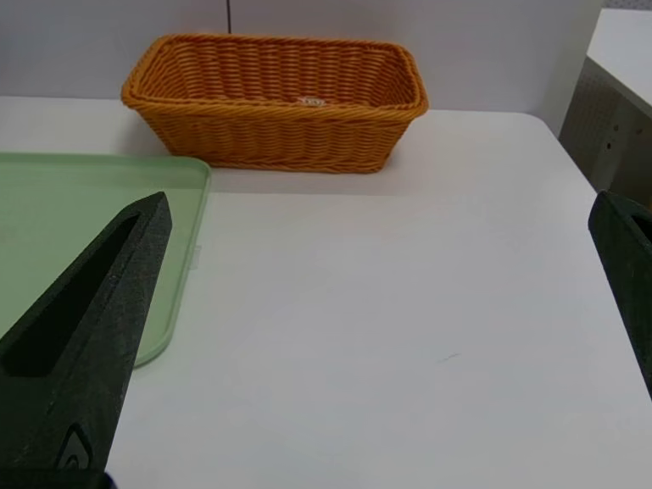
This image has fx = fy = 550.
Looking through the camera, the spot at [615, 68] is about 864 millimetres away.
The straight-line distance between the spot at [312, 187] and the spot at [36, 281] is 259 millimetres.
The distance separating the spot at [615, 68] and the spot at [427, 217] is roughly 565 millimetres.
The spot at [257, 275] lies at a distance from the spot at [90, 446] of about 364 millimetres.
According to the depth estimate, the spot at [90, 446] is 81 millimetres from the camera.
